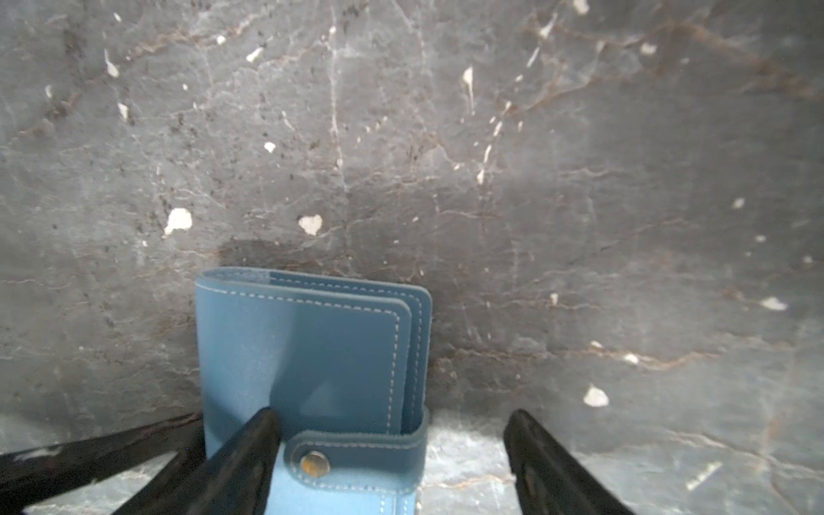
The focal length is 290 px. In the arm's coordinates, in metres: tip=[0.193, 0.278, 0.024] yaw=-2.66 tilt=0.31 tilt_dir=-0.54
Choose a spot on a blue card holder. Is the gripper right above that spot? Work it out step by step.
Blue card holder: at (313, 346)
Where the gripper would land: (391, 423)
Gap right in the image ≈ -0.023 m
Gap up in the image ≈ 0.027 m
Image right, in the arm's axes = (cos(yaw), sin(yaw)) = (cos(-2.66), sin(-2.66)) = (-0.886, -0.463)
Image up, in the arm's axes = (-sin(yaw), cos(yaw)) = (0.463, -0.886)
Move = gap right × image right + gap up × image up = -0.023 × (-0.886, -0.463) + 0.027 × (0.463, -0.886) = (0.033, -0.013) m
Goal = tip + move = (0.193, 0.278) + (0.033, -0.013) = (0.226, 0.265) m
Length of the move = √(0.033² + (-0.013)²) = 0.035 m
Lined up (within 0.02 m)? 0.035 ≥ 0.02, so no
